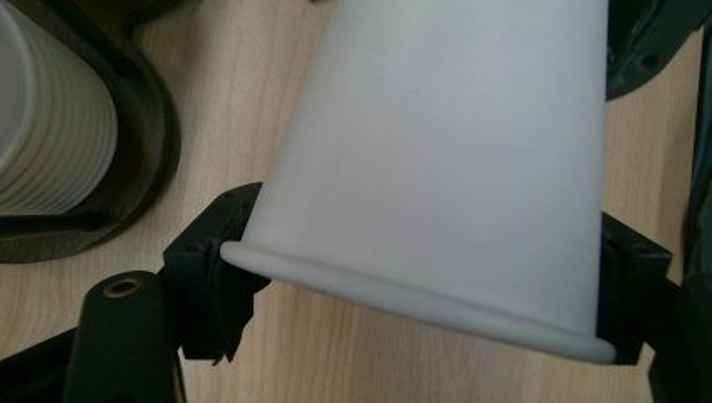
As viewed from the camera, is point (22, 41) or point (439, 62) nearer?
point (439, 62)

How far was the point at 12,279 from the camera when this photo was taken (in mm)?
151

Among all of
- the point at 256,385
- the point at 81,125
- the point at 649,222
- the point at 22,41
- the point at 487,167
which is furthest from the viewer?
the point at 649,222

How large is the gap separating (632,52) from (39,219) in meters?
0.162

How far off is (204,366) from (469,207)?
6.01 inches

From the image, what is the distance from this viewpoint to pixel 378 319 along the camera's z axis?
0.173 m

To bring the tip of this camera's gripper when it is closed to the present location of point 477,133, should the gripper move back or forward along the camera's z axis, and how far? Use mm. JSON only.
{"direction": "back", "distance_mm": 55}

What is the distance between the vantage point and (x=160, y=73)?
16.4 cm

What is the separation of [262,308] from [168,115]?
9.5 cm

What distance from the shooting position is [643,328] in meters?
0.063

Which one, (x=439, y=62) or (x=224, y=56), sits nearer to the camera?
(x=439, y=62)

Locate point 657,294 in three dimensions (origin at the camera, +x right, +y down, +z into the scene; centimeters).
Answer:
(5.0, 1.6, 6.0)

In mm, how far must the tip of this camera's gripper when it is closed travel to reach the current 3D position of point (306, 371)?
99

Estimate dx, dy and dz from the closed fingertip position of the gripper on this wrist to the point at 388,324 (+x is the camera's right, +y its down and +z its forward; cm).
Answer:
(0.6, 5.7, 6.2)

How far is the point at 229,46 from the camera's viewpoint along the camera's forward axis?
17.0cm

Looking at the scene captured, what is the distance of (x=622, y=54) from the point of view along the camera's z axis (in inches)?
2.93

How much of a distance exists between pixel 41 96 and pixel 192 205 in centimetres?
6.9

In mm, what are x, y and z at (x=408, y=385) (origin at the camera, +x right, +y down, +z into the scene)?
(25, 88, 173)

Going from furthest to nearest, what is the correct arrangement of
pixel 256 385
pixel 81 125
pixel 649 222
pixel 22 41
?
1. pixel 649 222
2. pixel 256 385
3. pixel 81 125
4. pixel 22 41

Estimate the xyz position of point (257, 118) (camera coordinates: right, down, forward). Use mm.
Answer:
(-46, -39, 170)

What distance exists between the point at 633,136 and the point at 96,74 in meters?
0.265

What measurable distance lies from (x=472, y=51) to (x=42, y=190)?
0.453 feet

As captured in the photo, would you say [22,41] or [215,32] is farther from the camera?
[215,32]

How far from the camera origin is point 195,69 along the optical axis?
16.7 cm

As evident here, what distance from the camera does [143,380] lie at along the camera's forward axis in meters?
0.044

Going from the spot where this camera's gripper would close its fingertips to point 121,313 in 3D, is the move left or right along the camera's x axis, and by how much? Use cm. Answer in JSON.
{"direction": "left", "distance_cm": 4.5}

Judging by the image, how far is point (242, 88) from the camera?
0.170 metres
